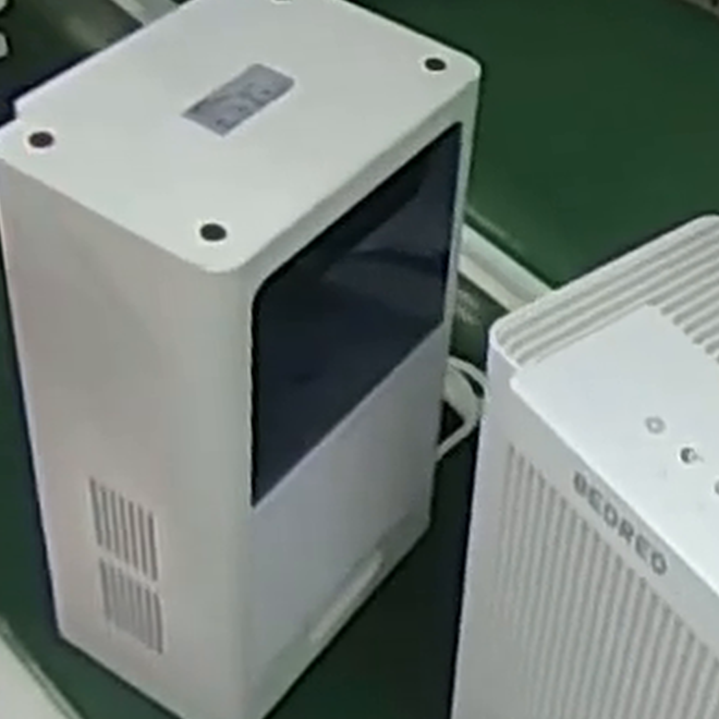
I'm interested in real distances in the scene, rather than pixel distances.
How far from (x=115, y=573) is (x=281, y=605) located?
0.085 meters

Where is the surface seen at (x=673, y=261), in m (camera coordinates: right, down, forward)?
(0.130, -0.040, 0.584)

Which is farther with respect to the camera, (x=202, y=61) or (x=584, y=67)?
(x=584, y=67)

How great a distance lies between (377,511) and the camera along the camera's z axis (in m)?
0.832

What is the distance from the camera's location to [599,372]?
551 mm

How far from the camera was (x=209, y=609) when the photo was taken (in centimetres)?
77.5

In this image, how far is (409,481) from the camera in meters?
0.867

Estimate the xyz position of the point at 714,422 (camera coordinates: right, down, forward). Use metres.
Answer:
(0.131, 0.024, 0.527)

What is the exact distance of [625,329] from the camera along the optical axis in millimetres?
564

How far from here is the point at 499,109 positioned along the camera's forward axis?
155.4cm

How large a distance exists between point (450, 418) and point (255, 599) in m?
0.242

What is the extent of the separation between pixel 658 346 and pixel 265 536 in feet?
0.830

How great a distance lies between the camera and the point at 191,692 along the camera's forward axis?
81.7 cm

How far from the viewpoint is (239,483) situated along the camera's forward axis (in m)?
0.709

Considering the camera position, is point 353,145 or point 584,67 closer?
point 353,145

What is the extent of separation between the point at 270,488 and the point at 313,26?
0.221 metres

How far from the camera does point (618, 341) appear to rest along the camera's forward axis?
56.0cm

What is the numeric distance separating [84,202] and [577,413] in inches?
8.63

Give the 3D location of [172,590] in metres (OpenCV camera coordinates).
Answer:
(-0.092, 0.116, 0.771)

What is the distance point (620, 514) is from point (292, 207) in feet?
0.613
